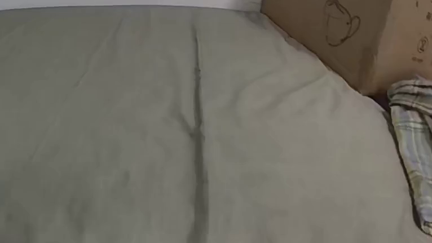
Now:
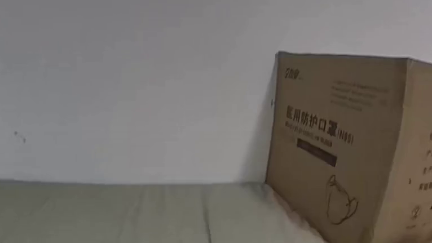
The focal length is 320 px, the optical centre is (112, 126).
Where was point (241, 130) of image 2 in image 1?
out of view
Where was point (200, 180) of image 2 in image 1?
[189, 5]
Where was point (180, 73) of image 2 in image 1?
out of view
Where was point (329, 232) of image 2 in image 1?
[328, 56]
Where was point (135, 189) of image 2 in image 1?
[119, 9]
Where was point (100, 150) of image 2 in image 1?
out of view
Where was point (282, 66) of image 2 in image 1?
out of view
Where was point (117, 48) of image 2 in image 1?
out of view
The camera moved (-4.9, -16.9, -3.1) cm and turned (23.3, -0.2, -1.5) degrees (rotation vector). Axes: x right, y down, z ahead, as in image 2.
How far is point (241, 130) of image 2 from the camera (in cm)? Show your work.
Match in image 1: out of view, so can't triangulate
Depth ≈ 110.9 cm
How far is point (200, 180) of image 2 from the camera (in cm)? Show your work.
Match in image 1: (189, 5)
Lens distortion: too large to triangulate
Depth ≈ 114.4 cm
